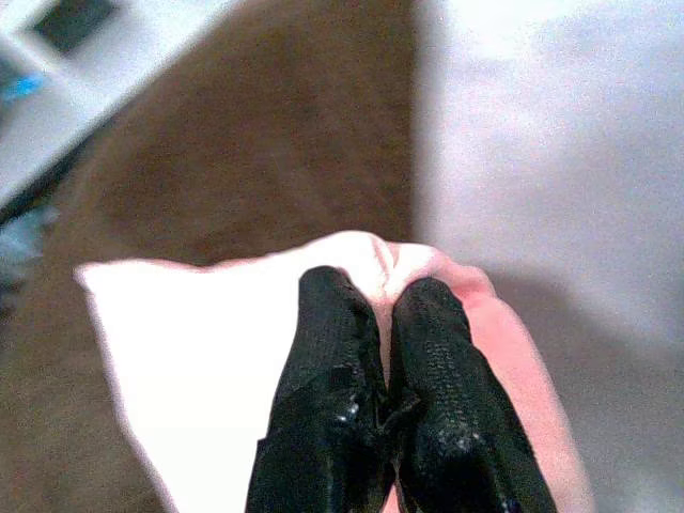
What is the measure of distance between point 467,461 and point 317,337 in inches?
1.15

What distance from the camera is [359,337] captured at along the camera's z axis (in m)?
0.069

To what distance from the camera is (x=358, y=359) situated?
64 mm

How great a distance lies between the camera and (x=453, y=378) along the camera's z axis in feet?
0.208

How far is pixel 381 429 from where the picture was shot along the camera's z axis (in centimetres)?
6.2

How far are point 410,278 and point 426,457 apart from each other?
0.145 feet

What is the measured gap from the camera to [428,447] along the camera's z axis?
2.38 inches

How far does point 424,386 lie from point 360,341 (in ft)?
0.038

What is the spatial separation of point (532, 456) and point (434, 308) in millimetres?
30

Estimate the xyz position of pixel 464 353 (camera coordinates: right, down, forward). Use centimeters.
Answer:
(1.9, 1.6, 6.7)

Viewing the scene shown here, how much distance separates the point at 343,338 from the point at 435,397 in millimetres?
16

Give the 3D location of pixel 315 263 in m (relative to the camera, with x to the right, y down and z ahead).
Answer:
(-0.007, 0.003, 0.116)

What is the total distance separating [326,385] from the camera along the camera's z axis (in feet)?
0.204

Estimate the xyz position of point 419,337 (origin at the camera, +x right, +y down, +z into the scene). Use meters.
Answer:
(0.013, 0.014, 0.073)

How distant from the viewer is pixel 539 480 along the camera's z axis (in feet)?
0.180

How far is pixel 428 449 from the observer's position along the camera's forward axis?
0.060 metres

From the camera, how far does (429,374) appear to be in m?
0.066
